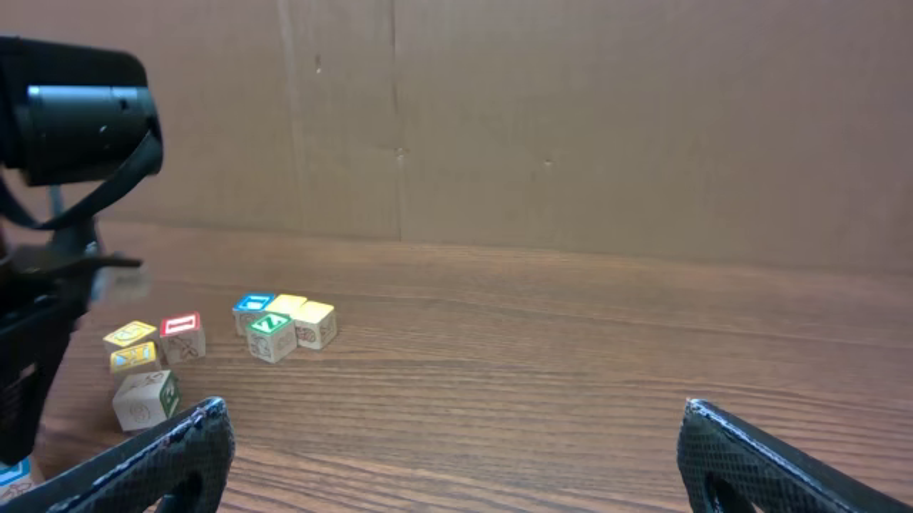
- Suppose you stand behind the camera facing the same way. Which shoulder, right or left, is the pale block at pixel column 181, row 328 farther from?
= right
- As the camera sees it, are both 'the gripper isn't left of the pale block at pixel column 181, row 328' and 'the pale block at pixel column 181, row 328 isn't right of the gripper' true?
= yes
